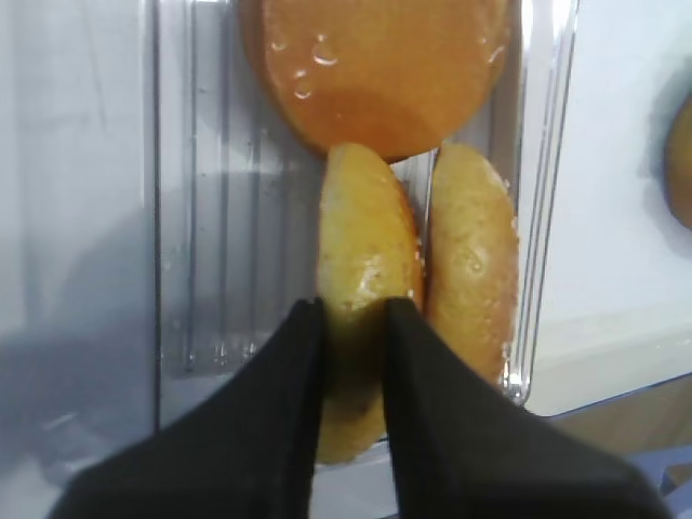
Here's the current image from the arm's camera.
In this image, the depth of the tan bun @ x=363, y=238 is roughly 12.2 cm.
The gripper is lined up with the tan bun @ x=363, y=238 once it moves 0.3 cm right and 2.5 cm up.
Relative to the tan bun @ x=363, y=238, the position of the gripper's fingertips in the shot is lower.
